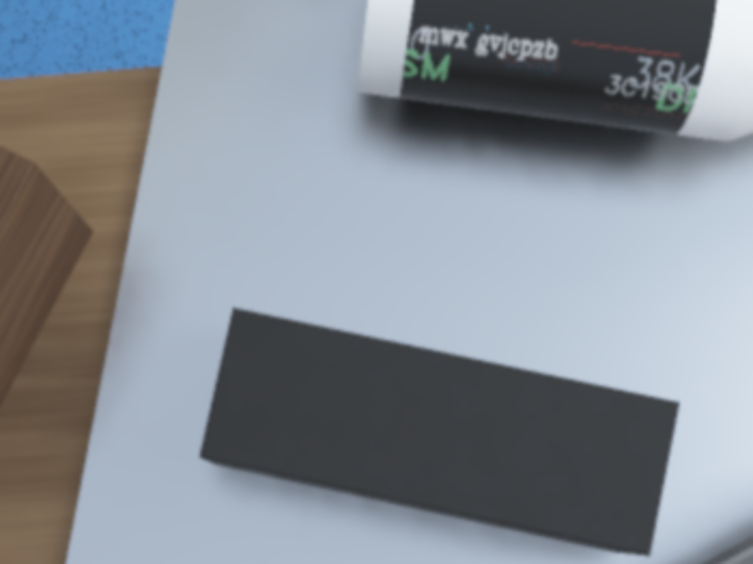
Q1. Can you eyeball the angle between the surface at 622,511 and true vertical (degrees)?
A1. 90

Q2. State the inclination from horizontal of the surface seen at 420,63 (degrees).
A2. 57

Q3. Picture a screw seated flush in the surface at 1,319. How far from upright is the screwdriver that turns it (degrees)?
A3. 90

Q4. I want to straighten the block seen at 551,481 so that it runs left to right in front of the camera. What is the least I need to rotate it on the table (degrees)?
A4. 12

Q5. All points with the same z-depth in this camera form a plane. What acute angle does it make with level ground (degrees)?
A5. 10

